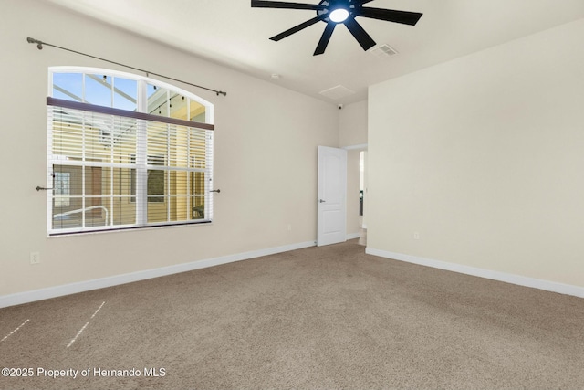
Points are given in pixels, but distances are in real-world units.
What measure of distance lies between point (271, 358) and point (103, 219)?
2.77m

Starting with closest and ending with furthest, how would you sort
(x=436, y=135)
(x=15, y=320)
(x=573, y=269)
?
(x=15, y=320), (x=573, y=269), (x=436, y=135)

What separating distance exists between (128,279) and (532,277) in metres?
5.09

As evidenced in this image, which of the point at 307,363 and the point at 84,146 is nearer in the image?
the point at 307,363

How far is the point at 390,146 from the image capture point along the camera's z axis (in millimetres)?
4684

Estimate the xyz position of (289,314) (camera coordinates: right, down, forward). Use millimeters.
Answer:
(-22, 1143, 2514)

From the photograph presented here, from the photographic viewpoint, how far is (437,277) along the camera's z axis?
144 inches

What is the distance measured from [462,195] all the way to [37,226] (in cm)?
532

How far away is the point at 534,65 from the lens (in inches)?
129

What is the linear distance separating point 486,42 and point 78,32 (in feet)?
16.4

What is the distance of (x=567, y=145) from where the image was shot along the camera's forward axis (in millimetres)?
3074

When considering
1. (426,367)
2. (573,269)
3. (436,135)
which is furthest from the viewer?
(436,135)

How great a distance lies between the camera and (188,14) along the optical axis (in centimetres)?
292

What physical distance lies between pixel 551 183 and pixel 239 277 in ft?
13.4

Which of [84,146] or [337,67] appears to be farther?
[337,67]

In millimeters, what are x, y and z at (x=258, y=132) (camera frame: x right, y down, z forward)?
(-592, -1103, 4672)

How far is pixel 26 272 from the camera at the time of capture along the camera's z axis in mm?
2750

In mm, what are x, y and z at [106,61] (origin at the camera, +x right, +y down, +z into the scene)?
(-2249, -1614, 3184)

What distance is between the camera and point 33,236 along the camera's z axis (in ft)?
9.13

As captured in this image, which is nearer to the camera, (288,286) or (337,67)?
(288,286)

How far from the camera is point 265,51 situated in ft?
12.1

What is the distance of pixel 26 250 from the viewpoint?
9.04 feet

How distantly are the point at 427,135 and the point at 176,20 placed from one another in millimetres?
3843
